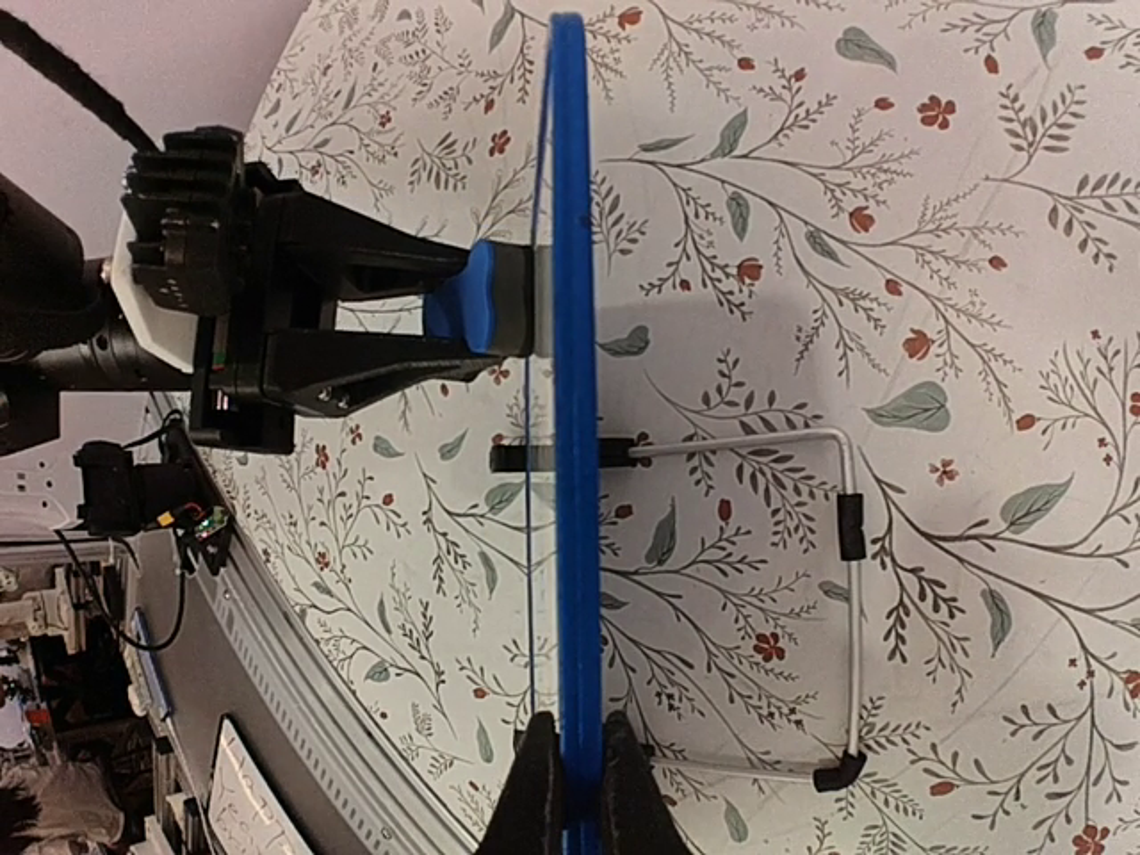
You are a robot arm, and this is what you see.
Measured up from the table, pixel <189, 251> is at 201 millimetres.
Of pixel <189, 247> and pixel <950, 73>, pixel <950, 73> is lower.
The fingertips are 164 millimetres off the table.
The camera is 244 millimetres above the table.
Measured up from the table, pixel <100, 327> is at 194 millimetres.
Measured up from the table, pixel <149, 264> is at 207 millimetres.
